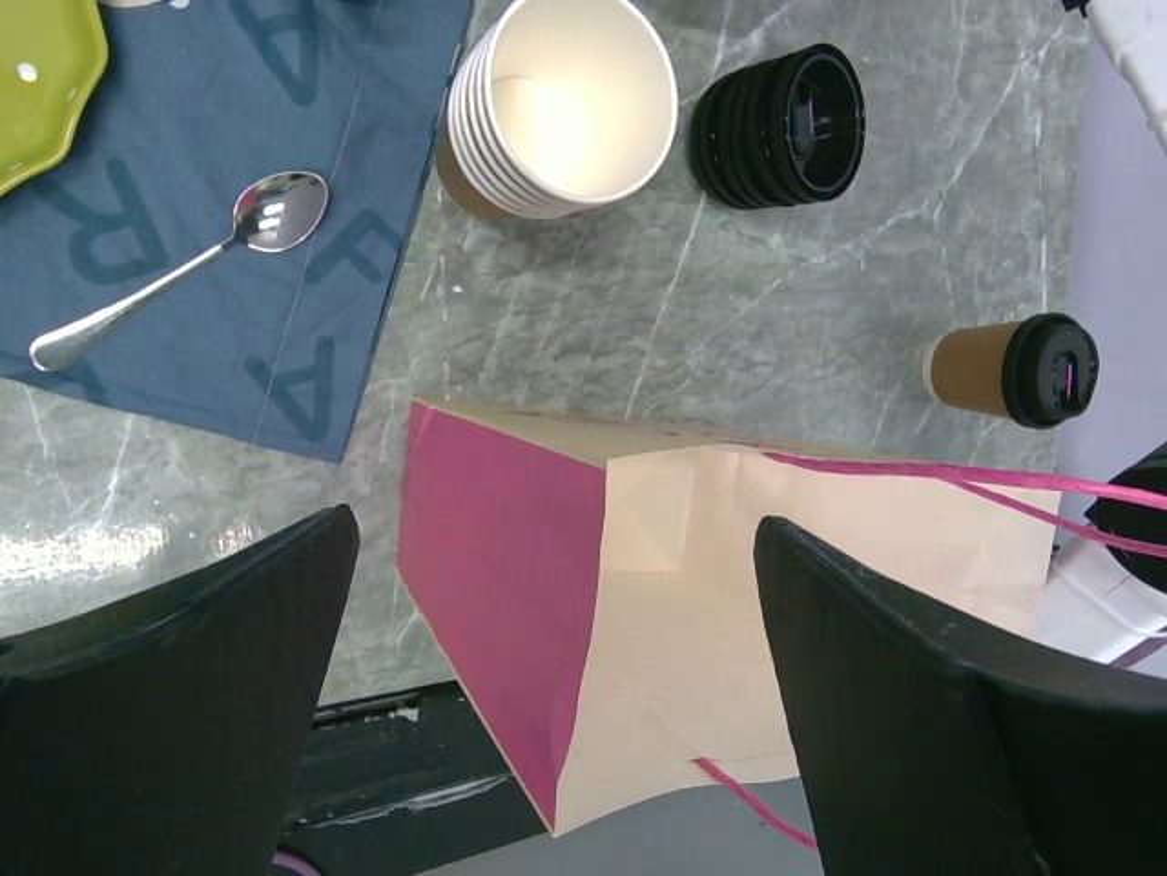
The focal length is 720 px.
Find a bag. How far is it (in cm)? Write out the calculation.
Location: (577, 548)
Edges: (699, 784), (737, 439)
Apparent size = sqrt((737 - 699)^2 + (784 - 439)^2) = 347 px
Real size ≈ 10.9 cm
Distance from the camera = focal length * real size / apparent size = 720 * 10.9 / 347 = 22.6 cm
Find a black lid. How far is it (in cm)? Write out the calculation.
Location: (1051, 356)
Edges: (1050, 314), (1050, 426)
Apparent size = 426 - 314 = 112 px
Real size ≈ 8.2 cm
Distance from the camera = focal length * real size / apparent size = 720 * 8.2 / 112 = 52.7 cm
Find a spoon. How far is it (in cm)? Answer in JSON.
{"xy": [278, 208], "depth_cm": 38.2}
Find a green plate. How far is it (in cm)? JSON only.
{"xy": [55, 50], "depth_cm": 33.7}
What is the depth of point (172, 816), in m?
0.084
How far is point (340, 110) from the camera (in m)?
0.395
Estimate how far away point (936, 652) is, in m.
0.078
